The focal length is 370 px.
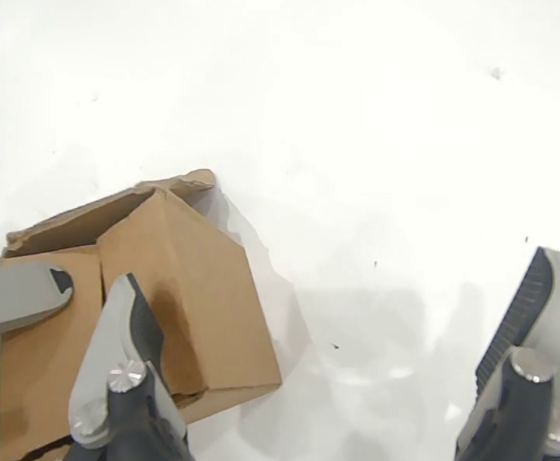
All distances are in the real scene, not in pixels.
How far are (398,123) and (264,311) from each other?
135mm

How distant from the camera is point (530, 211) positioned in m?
0.182

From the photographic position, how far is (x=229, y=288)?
17.5 centimetres

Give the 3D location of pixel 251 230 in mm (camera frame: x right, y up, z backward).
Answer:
(-14, 0, -220)

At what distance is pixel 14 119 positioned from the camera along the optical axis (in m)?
0.311

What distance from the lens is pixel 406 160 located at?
211 millimetres

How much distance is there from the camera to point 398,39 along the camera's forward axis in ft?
0.803

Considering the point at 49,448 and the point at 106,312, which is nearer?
the point at 106,312

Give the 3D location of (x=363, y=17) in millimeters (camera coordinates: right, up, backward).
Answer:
(59, 147, -259)

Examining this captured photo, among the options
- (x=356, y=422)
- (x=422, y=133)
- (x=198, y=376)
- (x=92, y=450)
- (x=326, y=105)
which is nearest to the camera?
(x=92, y=450)

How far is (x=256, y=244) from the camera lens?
0.215m

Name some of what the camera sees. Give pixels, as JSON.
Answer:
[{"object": "carton", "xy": [163, 315]}]

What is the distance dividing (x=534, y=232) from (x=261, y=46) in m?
0.214

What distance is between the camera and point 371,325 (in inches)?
7.18

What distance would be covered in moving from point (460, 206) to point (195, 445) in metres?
0.185

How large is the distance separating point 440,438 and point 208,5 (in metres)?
0.333

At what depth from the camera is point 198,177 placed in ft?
0.749

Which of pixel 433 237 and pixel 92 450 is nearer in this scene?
pixel 92 450
